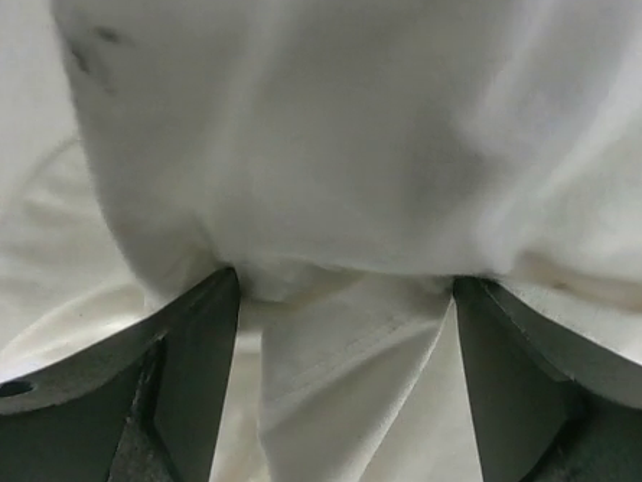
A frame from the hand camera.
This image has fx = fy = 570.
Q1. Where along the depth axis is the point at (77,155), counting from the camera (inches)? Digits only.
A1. 5

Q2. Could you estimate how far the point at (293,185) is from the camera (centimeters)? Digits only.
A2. 13

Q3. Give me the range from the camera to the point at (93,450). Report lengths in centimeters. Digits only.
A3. 7

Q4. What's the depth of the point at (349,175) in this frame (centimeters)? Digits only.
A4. 13

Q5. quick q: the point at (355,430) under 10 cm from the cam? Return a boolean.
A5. False

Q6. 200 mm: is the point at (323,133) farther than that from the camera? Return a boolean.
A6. False

